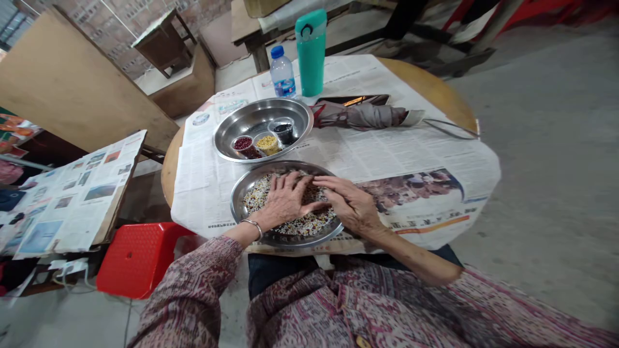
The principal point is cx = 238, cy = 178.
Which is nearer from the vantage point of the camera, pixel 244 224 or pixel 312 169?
pixel 244 224

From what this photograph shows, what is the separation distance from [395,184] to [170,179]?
2.073ft

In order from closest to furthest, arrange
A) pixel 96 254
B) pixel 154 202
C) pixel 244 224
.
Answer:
pixel 244 224 → pixel 96 254 → pixel 154 202

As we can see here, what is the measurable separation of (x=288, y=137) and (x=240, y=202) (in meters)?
0.261

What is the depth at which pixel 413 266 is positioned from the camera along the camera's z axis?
22.2 cm

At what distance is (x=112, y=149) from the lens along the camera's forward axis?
111.3 cm

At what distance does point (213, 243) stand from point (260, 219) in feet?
0.340

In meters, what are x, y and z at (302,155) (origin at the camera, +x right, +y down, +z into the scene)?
(0.166, -0.079, 0.403)

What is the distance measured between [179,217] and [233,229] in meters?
0.250

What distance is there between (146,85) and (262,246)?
2.555 meters

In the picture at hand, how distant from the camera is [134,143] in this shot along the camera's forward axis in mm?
1007

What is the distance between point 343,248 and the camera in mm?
291

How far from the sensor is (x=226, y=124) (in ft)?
1.521

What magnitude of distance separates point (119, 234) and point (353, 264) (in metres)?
0.824

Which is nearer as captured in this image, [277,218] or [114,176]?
[277,218]

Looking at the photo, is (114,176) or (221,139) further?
(114,176)

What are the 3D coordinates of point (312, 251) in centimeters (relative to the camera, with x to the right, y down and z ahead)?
(14.5, 19.1, 30.2)

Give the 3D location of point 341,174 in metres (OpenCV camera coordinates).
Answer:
(0.230, -0.008, 0.346)

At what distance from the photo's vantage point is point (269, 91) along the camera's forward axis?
1.882 ft

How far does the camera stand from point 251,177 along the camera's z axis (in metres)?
0.408

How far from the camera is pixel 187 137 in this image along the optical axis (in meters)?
0.664

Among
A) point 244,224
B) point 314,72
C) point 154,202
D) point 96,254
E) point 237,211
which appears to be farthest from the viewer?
point 154,202

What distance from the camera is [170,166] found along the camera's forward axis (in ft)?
2.053
